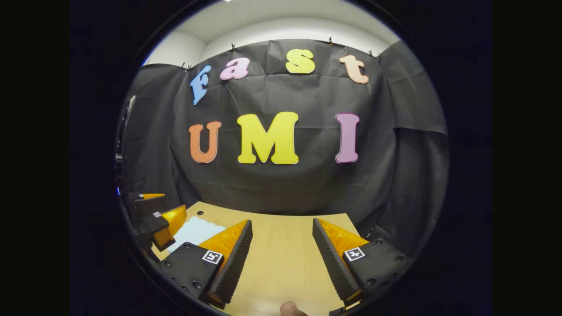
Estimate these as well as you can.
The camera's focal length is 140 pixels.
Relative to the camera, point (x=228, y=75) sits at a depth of 0.78 metres.
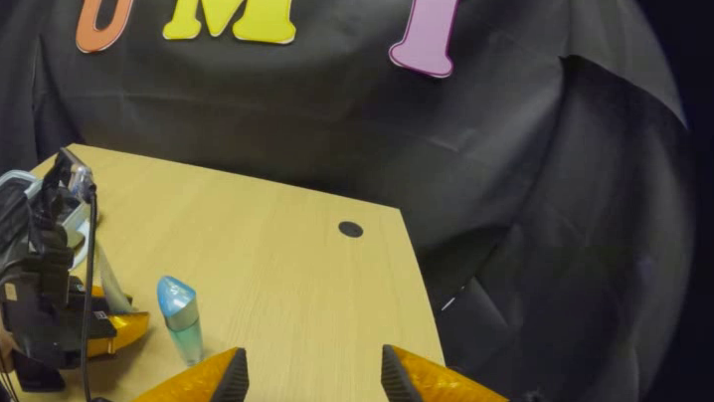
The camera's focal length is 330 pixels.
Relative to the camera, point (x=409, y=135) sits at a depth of 0.74 metres.
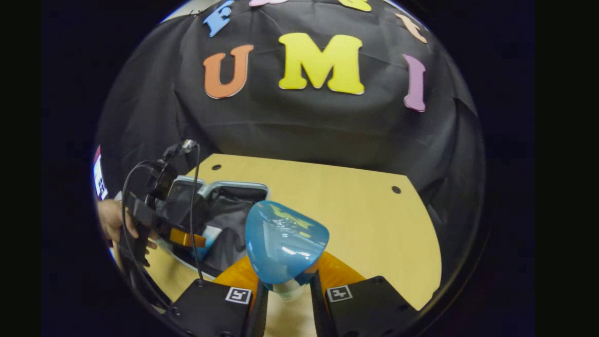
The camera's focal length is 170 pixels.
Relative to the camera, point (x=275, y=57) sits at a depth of 0.57 metres.
